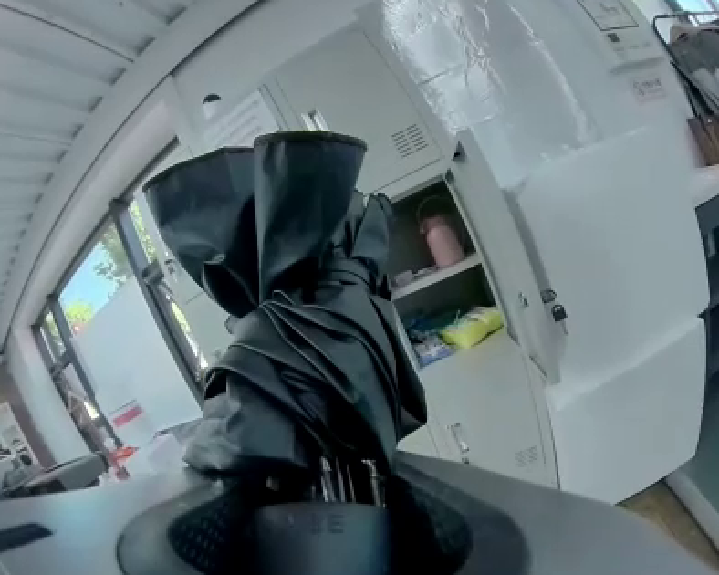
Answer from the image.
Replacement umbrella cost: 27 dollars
Work out how far the umbrella seen at [281, 296] is from the camera's viewpoint.
9.8 cm

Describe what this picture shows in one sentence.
A bundled black umbrella stands close to the camera in a bright room, with pale lockers behind it, one of them open with a pink container and a yellow package on its shelves.

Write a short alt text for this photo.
A folded black umbrella in front of an open white locker.

In this picture, how far from the camera is the spot at [272, 333]?
9.1 cm

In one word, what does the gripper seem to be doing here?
Grasping

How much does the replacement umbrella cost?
27 dollars

